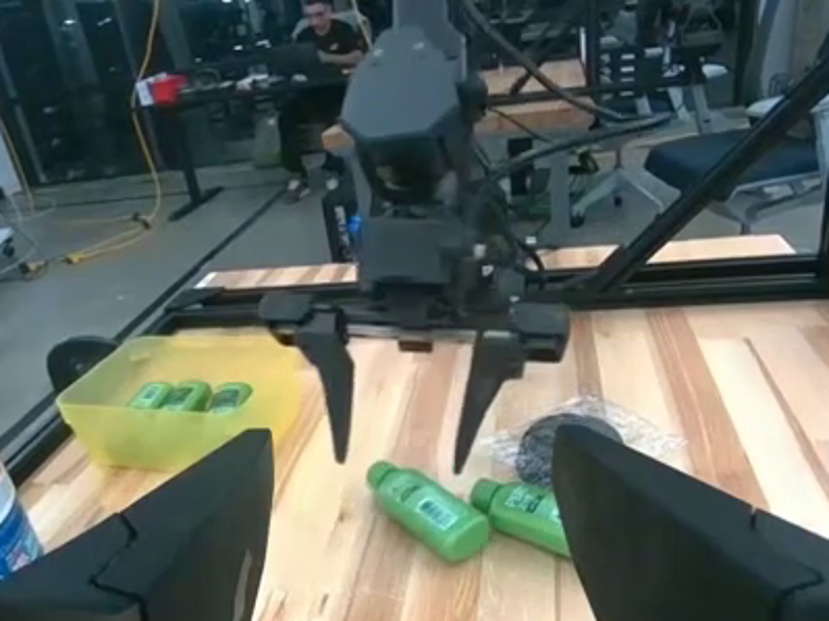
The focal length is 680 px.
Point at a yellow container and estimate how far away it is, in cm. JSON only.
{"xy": [150, 439], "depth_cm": 55.9}
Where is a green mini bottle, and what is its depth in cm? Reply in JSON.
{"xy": [426, 509], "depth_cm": 44.3}
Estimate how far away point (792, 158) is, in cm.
219.4
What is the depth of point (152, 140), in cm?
488.1
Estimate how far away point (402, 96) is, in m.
0.359
